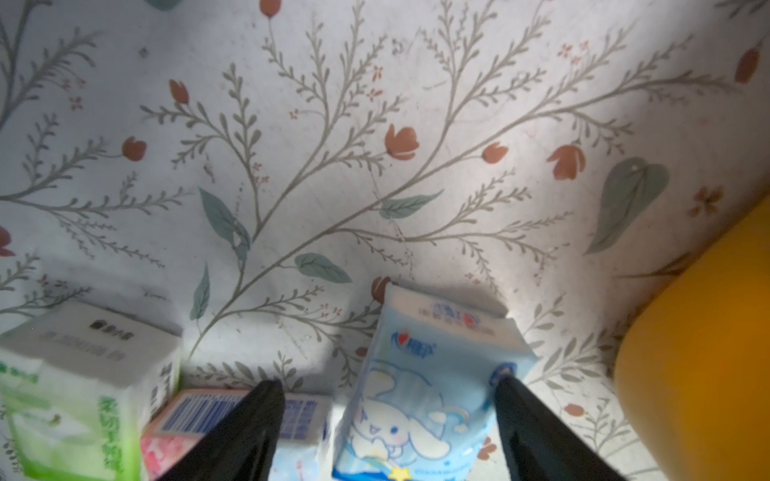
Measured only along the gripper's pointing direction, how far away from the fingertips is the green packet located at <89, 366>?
8 millimeters
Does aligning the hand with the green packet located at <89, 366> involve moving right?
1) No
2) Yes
1) No
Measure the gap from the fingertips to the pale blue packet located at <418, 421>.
14 millimeters
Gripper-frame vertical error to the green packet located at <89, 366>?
3 millimeters up
